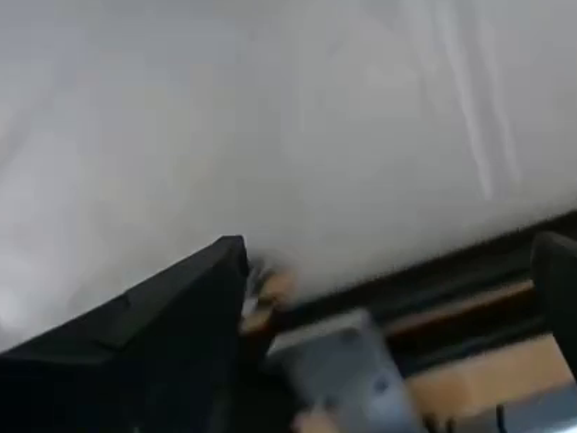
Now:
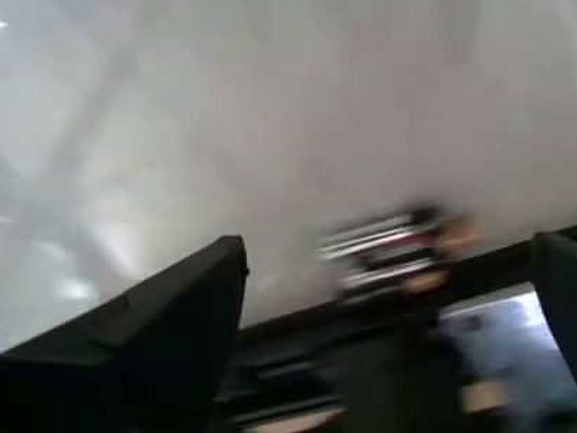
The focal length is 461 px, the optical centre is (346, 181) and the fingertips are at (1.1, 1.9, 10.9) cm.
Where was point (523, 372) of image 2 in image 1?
[343, 404]
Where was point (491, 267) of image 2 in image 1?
[323, 305]
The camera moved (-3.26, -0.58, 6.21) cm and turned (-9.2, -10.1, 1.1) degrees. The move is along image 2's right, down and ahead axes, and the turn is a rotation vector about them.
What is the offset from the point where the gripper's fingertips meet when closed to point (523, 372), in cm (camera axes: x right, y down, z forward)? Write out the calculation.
In image 1: (343, 404)
Lens distortion: small
With the camera's turn undone = (343, 404) rotated by (9.2, 10.1, -1.1) degrees = (426, 320)
Shift in x = 426 − 523 = -97 px
Pixels from centre = 426 − 346 = 80 px
Depth = (focal length × move right − pixels from centre × move ahead) ÷ shift = (461 × (-3.26) − 80 × 6.21) ÷ (-97) = (-1502.86 − 496.8) ÷ (-97) = -1999.66 ÷ (-97) = 20.6 cm
Right of the camera = (x − centre x) × depth ÷ focal length = (523 − 346) × 20.6 ÷ 461 = 7.9 cm
Down from the camera = (y − centre y) × depth ÷ focal length = (372 − 181) × 20.6 ÷ 461 = 8.5 cm
From the fingertips = (right, down, depth) − fingertips = (7.9, 8.5, 20.6) − (1.1, 1.9, 10.9) = (6.8, 6.6, 9.7) cm
Between the fingers? no
